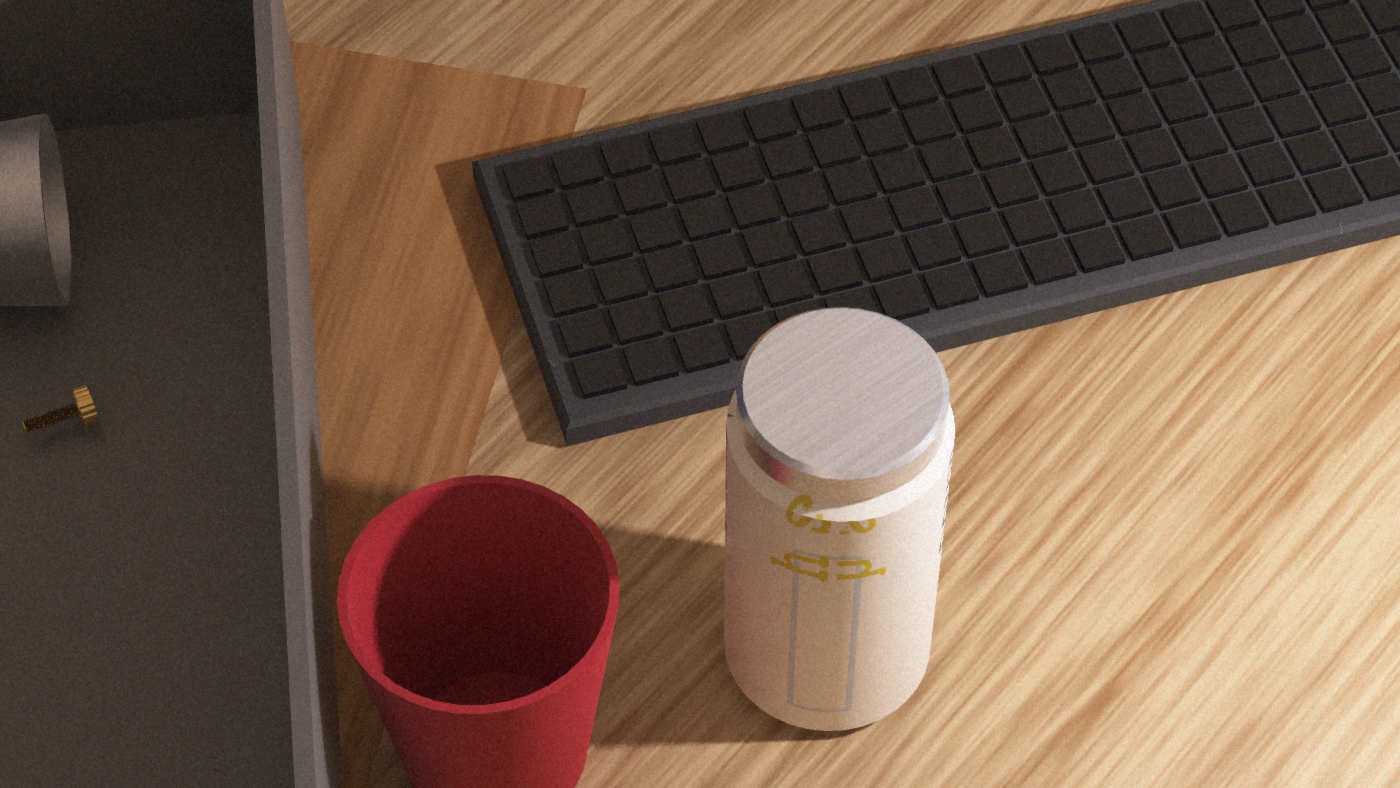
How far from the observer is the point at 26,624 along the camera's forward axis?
1041mm

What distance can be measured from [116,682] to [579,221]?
0.243 m

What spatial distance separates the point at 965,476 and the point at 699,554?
0.100 meters

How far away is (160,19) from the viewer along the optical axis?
3.709 feet

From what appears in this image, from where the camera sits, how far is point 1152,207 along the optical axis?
1.131 m

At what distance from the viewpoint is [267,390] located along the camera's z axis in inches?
43.28

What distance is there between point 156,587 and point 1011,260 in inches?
12.95

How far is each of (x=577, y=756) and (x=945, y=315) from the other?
0.229m

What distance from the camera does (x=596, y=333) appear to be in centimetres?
109.7

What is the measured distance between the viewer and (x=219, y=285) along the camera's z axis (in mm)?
1128

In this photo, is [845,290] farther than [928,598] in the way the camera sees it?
Yes

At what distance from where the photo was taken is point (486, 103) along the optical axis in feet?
3.885

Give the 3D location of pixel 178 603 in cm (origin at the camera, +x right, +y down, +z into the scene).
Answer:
(-17.9, 7.2, 104.6)

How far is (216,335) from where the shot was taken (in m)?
1.114

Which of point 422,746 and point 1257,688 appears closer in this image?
point 422,746

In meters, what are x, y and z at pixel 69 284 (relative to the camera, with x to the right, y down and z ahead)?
(-0.232, -0.040, 1.122)

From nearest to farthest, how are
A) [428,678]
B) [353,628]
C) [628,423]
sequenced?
[353,628]
[428,678]
[628,423]

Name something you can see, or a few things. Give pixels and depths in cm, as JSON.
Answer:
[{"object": "keyboard", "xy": [950, 194], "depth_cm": 113.5}, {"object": "cup", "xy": [482, 630], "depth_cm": 101.3}]
